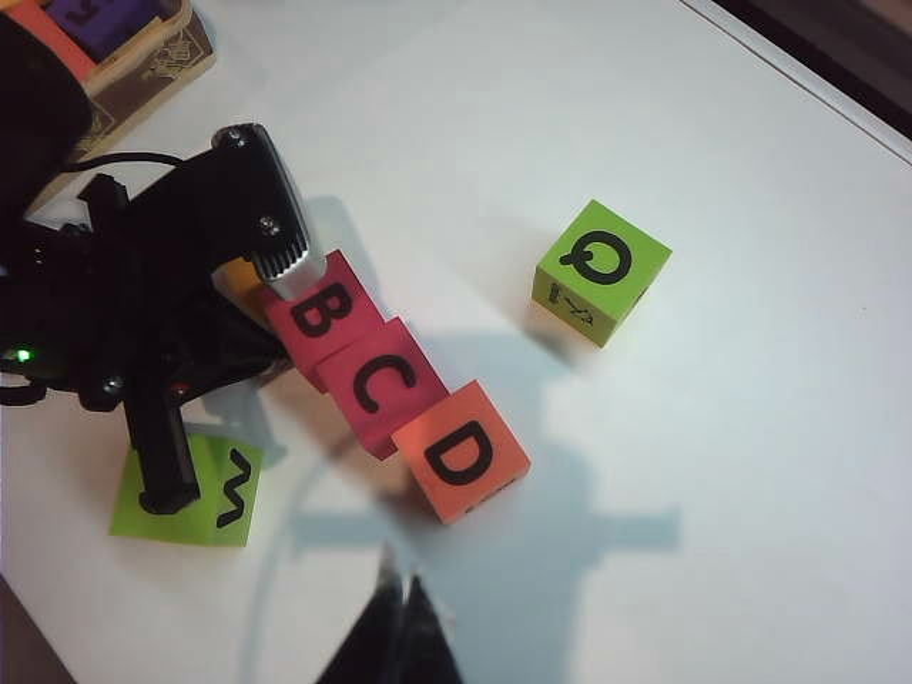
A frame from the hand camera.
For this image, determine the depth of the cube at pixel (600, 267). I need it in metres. The distance from the camera to the cube at pixel (600, 267) is 0.340 metres.
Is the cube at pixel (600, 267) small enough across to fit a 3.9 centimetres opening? no
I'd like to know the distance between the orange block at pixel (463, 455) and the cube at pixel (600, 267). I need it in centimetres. The direct distance between the orange block at pixel (463, 455) and the cube at pixel (600, 267) works out to 12.1 centimetres.
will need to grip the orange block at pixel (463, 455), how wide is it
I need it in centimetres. The orange block at pixel (463, 455) measures 5.0 centimetres across.
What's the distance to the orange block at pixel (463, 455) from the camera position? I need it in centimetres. The distance from the camera to the orange block at pixel (463, 455) is 31.4 centimetres.
